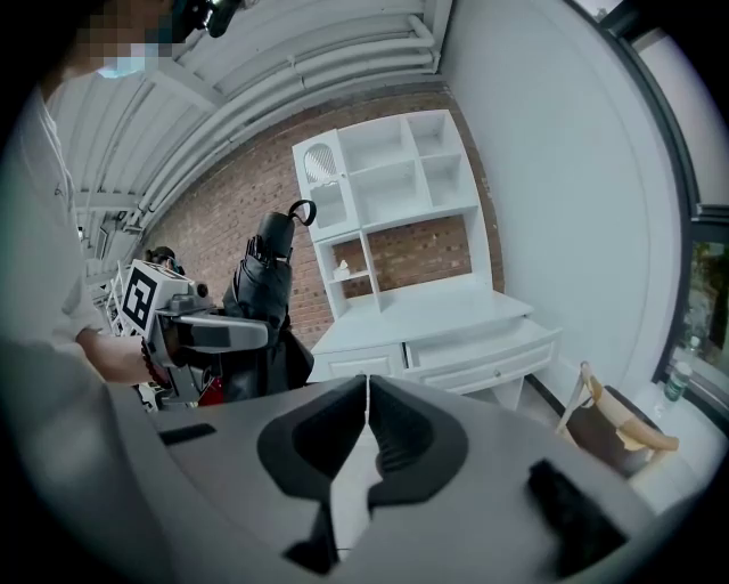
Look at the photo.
The nearer to the camera, of pixel (419, 407) and the drawer at (478, 350), is pixel (419, 407).
The estimated depth of pixel (399, 219) from the camera is 90.4 cm.
The Euclidean distance from pixel (450, 211) to the drawer at (478, 350) measures 77.9 cm.
The real-world distance between pixel (399, 219) and pixel (448, 272) is approximately 59.5 cm.
Pixel (450, 211) appears at a camera distance of 91.2 cm.
The distance of pixel (277, 338) from pixel (482, 185) is about 157.4 cm.
Taking depth into account, pixel (278, 196) and pixel (419, 407) are 163.9 cm apart.
